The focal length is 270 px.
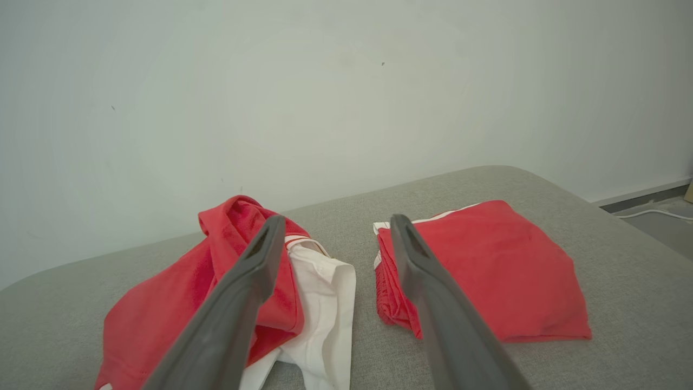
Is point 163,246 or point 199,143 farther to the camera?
point 199,143

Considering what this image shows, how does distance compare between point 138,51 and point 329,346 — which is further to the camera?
point 138,51

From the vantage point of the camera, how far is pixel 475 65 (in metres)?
0.547

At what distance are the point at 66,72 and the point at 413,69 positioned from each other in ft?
2.272

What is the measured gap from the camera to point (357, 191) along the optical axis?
25.52 inches

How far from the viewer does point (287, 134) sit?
0.580 meters

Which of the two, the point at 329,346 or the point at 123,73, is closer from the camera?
the point at 329,346

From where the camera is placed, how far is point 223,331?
6.1cm

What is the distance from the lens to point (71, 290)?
0.388m

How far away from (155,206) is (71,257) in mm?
303

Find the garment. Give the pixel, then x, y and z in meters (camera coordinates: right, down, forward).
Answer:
[189, 287], at (-0.139, 0.084, 0.235)

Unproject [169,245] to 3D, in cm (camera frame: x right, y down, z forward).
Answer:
(-30.5, 9.1, 45.6)

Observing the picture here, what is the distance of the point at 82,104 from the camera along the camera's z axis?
52.3cm

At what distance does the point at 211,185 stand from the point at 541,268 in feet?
2.055

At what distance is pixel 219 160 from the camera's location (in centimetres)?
59.5

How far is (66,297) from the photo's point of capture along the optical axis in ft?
1.222

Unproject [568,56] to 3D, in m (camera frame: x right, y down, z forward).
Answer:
(0.482, -0.295, 0.552)

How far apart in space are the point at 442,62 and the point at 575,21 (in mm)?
290
